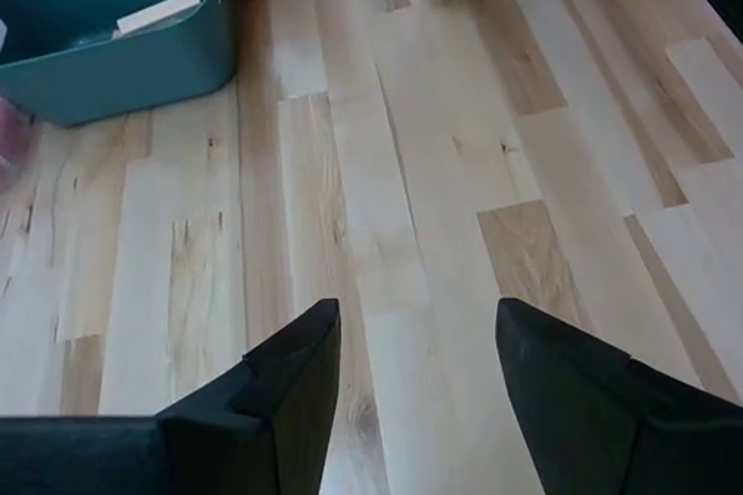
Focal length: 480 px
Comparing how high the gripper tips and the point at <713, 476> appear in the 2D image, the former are higher.
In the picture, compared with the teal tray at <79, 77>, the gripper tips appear lower.
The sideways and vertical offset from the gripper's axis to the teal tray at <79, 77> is 24.2 cm to the left and 4.8 cm up.
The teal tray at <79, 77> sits 38.3 cm from the gripper's fingertips.
